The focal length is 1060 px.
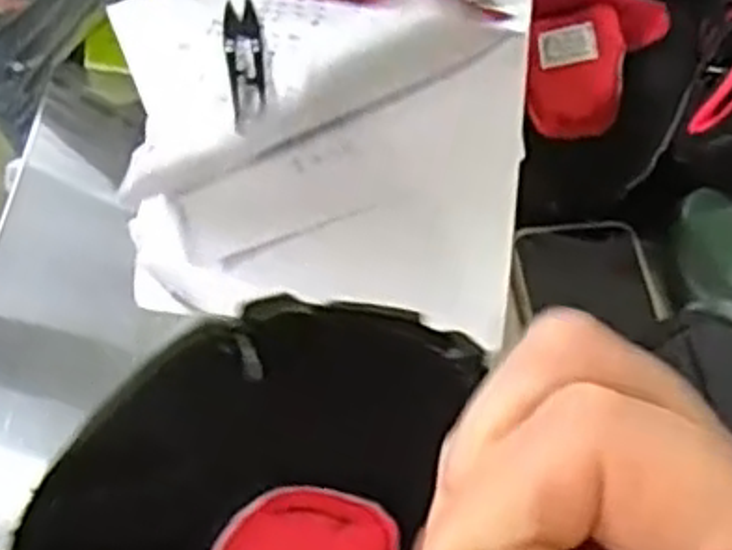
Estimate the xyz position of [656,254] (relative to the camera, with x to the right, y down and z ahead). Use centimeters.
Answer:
(18.0, -1.3, 66.2)

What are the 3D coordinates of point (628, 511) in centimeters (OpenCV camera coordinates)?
(3.6, 3.2, 14.4)

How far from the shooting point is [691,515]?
0.465 ft

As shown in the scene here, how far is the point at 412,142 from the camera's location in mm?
580

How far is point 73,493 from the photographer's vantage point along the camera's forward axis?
0.327 meters

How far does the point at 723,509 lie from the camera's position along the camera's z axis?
142mm

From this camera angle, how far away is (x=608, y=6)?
2.288 ft

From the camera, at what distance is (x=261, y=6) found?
62.7cm

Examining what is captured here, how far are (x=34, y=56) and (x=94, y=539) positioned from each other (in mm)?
467

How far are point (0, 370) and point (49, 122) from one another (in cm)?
17.9

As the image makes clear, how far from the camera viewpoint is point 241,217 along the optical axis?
559 mm

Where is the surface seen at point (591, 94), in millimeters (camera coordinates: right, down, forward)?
(145, -116, 684)

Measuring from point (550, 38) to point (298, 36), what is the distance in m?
0.179

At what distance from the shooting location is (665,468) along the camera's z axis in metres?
0.144

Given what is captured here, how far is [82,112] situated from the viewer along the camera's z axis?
0.724 m
